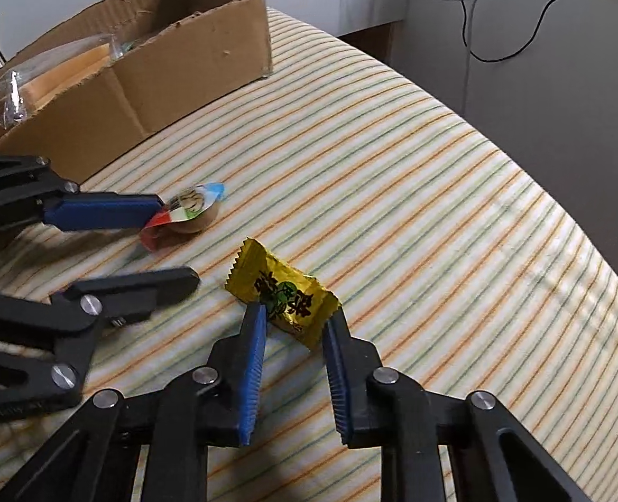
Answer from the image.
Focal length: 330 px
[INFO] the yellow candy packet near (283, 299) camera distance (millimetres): 119
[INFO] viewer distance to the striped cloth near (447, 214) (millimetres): 149
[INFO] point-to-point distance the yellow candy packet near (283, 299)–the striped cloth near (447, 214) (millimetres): 90
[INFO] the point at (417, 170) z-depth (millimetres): 161
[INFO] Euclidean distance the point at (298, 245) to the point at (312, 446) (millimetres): 85
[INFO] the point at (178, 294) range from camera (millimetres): 128
